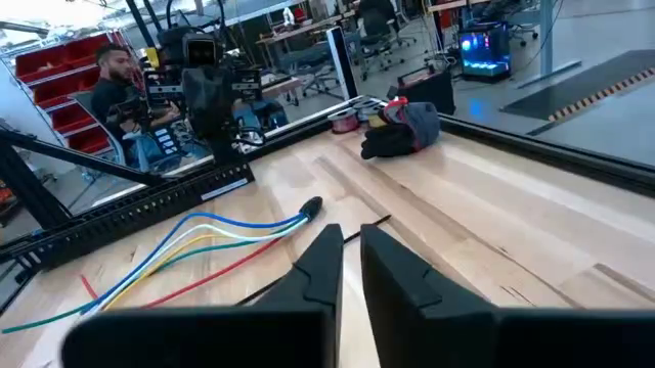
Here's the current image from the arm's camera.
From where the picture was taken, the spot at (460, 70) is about 434.7 centimetres away.
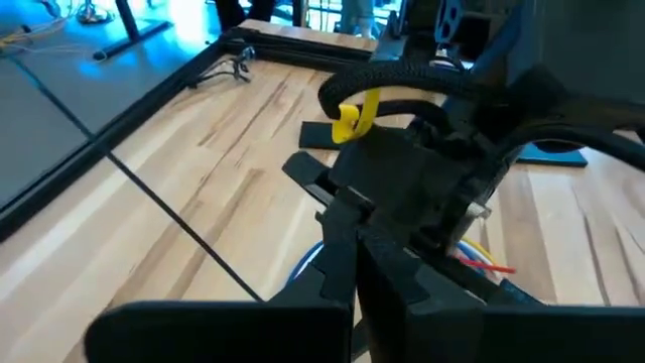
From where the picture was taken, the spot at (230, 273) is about 30.8 centimetres away.
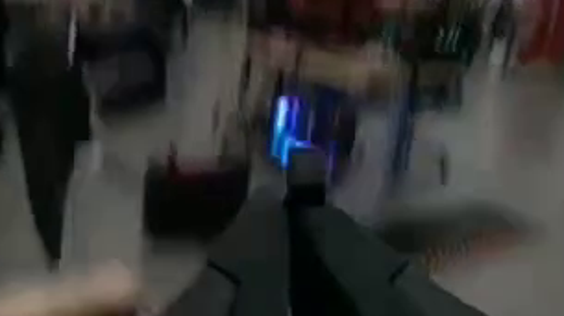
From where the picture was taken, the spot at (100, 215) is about 361.8 centimetres away.
